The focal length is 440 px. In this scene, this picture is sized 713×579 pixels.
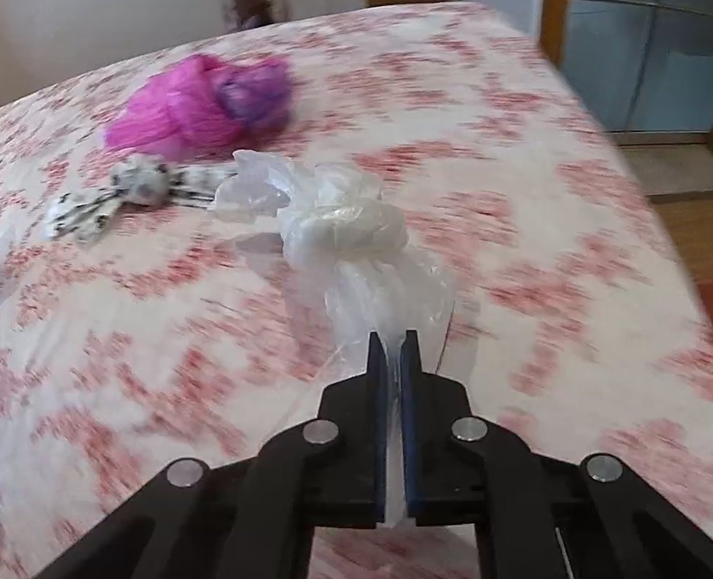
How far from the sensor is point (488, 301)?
0.168m

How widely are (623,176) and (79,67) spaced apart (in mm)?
1084

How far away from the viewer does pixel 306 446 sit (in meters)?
0.078

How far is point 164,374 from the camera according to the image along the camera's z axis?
16.5cm

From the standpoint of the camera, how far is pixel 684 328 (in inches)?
5.66

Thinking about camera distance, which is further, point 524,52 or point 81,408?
point 524,52

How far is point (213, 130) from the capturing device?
0.233 metres

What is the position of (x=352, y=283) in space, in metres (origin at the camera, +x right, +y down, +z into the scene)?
(-0.001, -0.002, 0.130)

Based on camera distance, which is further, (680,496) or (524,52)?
(524,52)

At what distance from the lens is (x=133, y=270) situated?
20.2 cm

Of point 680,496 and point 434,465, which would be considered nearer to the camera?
point 434,465

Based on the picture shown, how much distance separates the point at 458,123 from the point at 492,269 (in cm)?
11.2

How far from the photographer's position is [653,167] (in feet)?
4.021

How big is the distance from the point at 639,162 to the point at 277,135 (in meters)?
1.471

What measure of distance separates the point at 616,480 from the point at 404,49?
1.117 feet

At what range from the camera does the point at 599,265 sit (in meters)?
0.169

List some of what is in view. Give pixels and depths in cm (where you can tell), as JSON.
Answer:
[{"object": "floral bedspread", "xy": [536, 145], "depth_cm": 22.2}, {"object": "clear plastic bag", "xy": [344, 222]}]

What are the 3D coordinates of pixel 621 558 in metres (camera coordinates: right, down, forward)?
(0.038, 0.043, 0.048)
